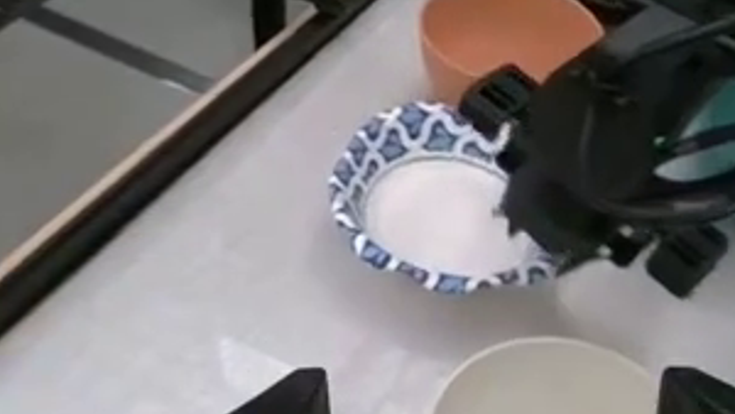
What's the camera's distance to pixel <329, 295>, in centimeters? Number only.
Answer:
57.4
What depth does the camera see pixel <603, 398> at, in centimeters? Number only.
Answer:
45.4
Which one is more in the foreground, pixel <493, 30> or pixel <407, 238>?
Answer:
pixel <407, 238>
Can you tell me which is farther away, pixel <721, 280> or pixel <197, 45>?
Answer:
pixel <197, 45>
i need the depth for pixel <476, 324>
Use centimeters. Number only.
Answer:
56.3
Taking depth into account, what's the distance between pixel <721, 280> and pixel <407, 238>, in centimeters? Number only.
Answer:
24.8
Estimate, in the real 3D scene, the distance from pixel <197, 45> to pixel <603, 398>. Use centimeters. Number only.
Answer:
200.7
